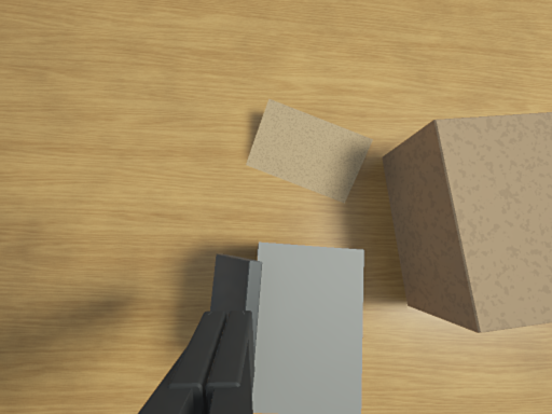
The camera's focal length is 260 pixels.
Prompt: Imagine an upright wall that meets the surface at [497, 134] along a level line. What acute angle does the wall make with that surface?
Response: 90°

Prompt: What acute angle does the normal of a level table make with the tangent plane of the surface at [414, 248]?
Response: 0°

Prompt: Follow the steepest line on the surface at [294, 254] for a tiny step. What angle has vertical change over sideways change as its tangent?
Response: 0°

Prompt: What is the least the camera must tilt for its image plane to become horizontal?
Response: 10°

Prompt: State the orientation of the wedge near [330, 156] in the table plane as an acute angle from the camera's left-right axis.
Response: 21°

